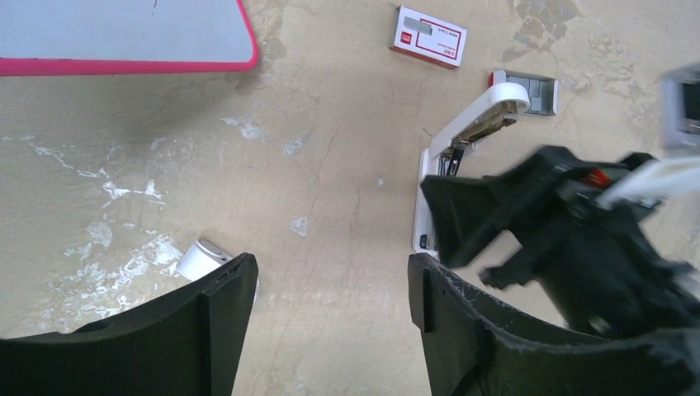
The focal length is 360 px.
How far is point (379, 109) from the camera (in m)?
0.329
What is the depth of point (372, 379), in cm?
34.6
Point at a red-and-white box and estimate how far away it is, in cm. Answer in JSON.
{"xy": [428, 39], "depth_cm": 32.2}
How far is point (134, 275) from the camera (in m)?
0.281
